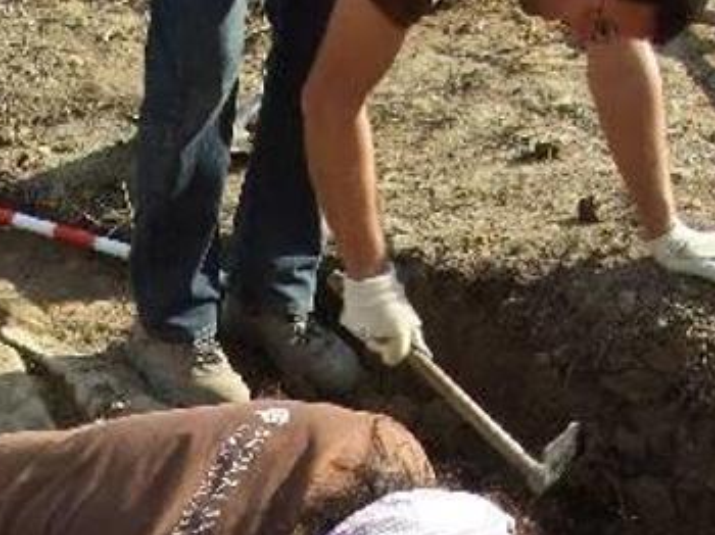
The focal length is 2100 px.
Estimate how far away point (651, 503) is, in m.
3.979
